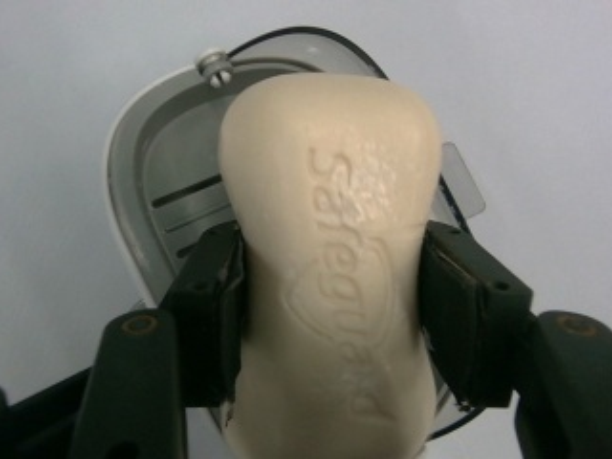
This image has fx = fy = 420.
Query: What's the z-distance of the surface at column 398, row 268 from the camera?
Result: 85 mm
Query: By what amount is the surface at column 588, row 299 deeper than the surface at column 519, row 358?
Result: 117 mm
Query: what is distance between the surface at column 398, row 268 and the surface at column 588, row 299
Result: 151 mm
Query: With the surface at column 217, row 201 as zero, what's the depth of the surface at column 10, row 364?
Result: 42 mm
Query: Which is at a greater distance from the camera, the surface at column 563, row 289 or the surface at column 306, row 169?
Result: the surface at column 563, row 289
